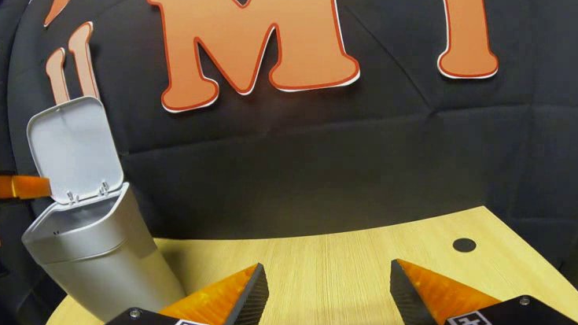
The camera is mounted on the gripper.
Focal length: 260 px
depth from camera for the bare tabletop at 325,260 49.1 cm
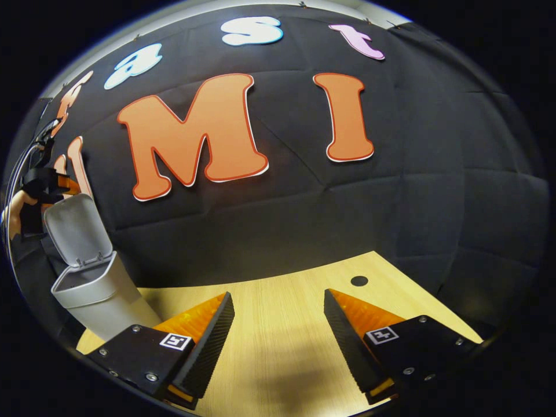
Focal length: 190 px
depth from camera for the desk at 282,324 38.3 cm
